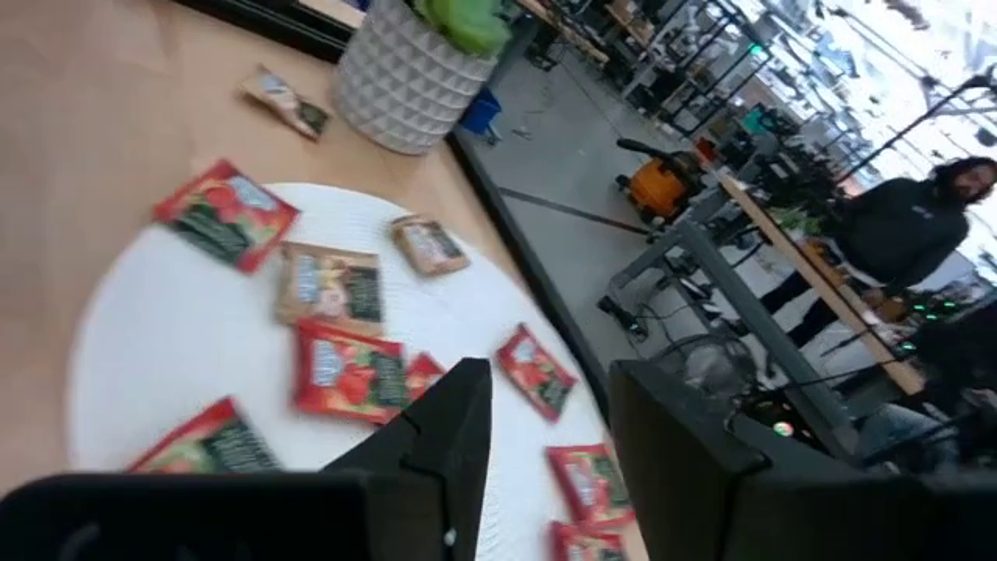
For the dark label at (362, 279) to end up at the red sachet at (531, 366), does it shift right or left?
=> right
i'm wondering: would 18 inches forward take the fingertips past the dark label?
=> yes
